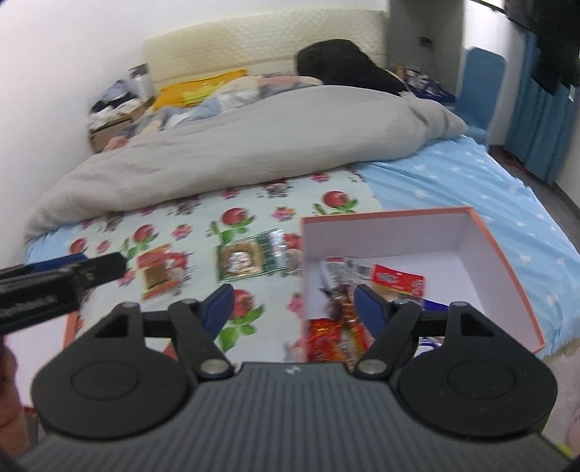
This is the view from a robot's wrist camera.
Measured from the camera, the orange box located at (500, 254) is 34.8 centimetres away.
The estimated depth of the spot at pixel (337, 236) from the camera is 48.4 centimetres.
Measured from the camera, the farther of the spot at pixel (344, 171) and the spot at pixel (132, 44) is the spot at pixel (132, 44).
Looking through the camera, the spot at pixel (201, 238) is about 60.8 centimetres away.
